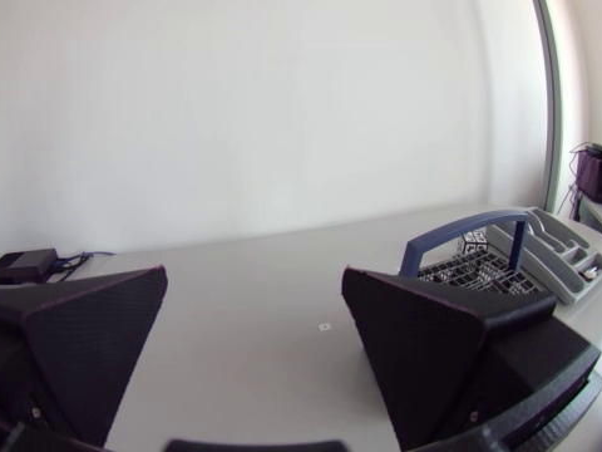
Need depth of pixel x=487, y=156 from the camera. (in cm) 90.5
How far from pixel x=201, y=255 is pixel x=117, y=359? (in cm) 66.1
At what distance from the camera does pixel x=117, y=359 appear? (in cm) 6.0
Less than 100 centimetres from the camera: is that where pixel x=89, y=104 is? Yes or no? yes
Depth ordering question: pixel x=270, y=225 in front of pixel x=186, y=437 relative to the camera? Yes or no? no
